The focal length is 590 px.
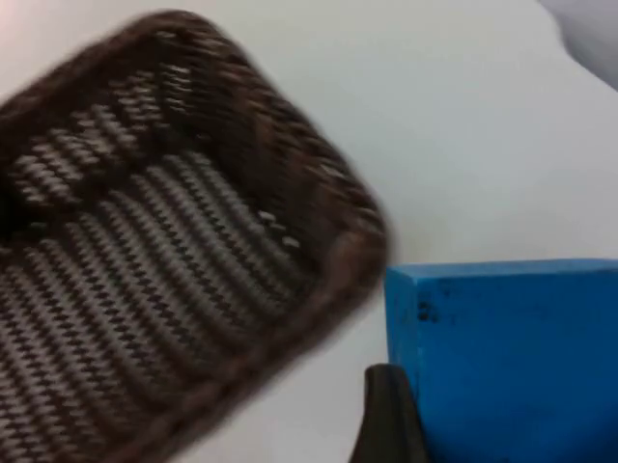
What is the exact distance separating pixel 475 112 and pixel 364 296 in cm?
22.5

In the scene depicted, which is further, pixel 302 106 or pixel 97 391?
pixel 302 106

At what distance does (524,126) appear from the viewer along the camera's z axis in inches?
19.34

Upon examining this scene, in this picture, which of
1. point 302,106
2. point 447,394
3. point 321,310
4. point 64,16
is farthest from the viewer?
point 64,16

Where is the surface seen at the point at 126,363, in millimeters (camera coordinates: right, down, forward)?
(-130, 82, 424)

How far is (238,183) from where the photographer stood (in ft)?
1.568

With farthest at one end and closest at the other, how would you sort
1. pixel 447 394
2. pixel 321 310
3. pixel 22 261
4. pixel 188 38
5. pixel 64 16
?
1. pixel 64 16
2. pixel 22 261
3. pixel 188 38
4. pixel 321 310
5. pixel 447 394

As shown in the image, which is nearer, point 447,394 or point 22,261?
point 447,394

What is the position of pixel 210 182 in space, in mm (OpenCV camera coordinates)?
(-79, -53, 479)

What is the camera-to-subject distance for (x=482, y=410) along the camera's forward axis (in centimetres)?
9.0

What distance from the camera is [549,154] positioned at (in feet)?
1.571

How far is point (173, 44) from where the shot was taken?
0.425 metres

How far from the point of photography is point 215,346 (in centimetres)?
42.3

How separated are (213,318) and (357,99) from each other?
228 mm

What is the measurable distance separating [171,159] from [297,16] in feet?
0.618

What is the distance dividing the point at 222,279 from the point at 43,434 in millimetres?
160

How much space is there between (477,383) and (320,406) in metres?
0.334

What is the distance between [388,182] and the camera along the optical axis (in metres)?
0.479

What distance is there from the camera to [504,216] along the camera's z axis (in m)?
0.460

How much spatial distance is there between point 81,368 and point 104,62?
0.721 ft

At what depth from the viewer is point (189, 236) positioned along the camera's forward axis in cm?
46.1

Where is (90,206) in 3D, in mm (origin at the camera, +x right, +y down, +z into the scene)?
(-176, -33, 479)

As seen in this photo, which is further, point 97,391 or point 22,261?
point 22,261
